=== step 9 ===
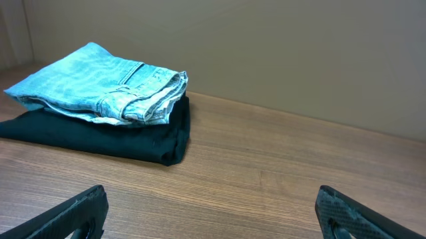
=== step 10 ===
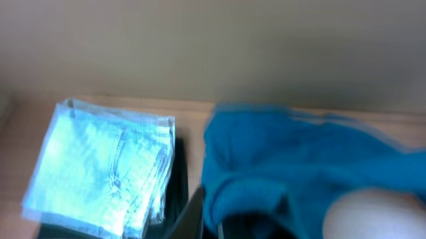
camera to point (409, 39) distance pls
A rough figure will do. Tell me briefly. The camera is 34 centimetres from point (409, 39).
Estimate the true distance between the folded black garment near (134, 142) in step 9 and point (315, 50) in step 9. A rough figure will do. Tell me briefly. Estimated: 48 centimetres.
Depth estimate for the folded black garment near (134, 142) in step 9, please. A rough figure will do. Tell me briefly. It's 33 centimetres away.
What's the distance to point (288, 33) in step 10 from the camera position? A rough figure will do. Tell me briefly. Roughly 34 centimetres from the viewpoint.
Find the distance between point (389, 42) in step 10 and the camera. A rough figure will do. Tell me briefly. About 35 centimetres.
